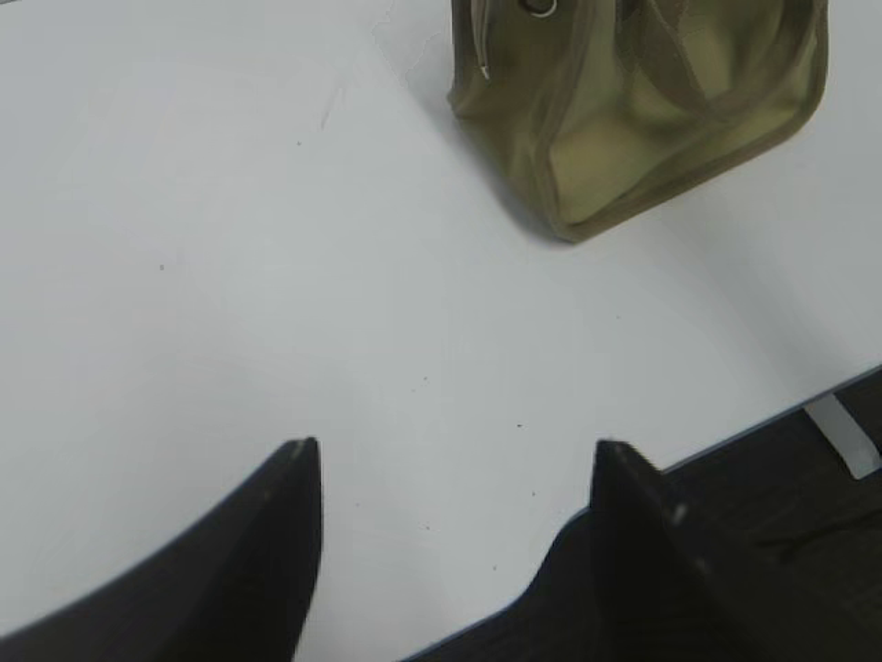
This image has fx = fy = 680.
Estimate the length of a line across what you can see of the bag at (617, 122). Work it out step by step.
True size ~ 22.9 cm
Opposite edges: (459, 122), (806, 122)
Size in pixels = 806 - 459 = 347 px
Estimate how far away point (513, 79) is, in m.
0.405
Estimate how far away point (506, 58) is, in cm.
39.5
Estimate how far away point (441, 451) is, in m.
0.357
